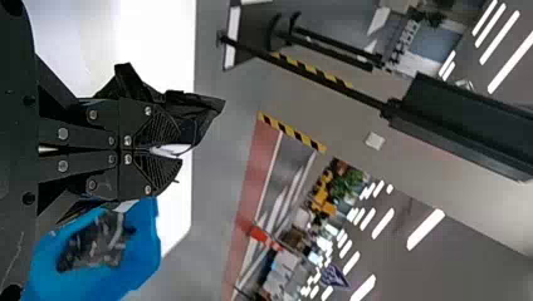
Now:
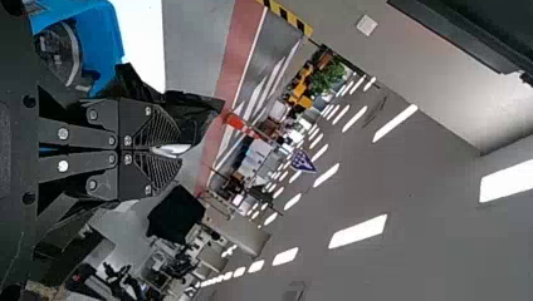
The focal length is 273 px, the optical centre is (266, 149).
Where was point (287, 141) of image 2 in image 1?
[314, 249]
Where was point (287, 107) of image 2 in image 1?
[310, 214]
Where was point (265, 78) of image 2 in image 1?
[286, 187]
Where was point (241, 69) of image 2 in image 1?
[263, 181]
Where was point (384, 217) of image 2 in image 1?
out of view
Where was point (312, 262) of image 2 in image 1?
out of view
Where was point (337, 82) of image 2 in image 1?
[358, 185]
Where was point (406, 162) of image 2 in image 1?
[451, 273]
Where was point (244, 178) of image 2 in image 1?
[270, 296]
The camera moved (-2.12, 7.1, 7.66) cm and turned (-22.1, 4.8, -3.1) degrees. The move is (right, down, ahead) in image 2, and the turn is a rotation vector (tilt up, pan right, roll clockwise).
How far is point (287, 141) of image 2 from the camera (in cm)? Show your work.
Match in image 1: (314, 249)
Lens distortion: small
Without the rotation = (314, 249) rotated by (22.1, -4.8, 3.1) degrees = (286, 141)
Disparity in x = 286 − 287 = -1 px, too small to triangulate
Estimated depth ≈ 979.9 cm
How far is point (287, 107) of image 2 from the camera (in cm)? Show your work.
Match in image 1: (310, 214)
Lens distortion: small
Without the rotation = (310, 214) rotated by (22.1, -4.8, 3.1) degrees = (285, 109)
Disparity in x = 285 − 287 = -2 px, too small to triangulate
Estimated depth ≈ 961.0 cm
